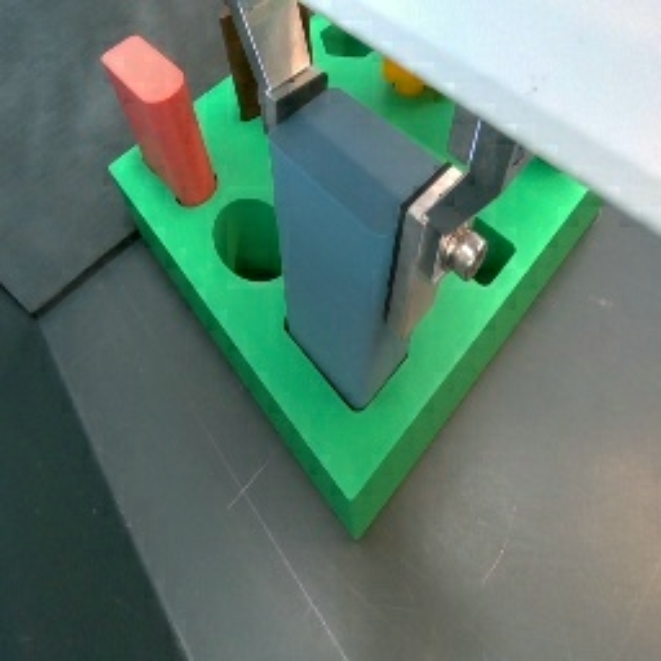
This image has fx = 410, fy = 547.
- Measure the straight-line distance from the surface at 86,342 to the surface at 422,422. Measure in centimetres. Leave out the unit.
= 21.8
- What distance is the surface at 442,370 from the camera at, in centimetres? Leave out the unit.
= 17.1
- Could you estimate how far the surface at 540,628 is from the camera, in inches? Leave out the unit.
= 6.6
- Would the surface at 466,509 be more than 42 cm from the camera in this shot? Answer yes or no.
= No
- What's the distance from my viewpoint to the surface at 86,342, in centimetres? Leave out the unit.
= 26.3
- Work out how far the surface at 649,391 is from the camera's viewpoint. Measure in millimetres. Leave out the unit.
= 209
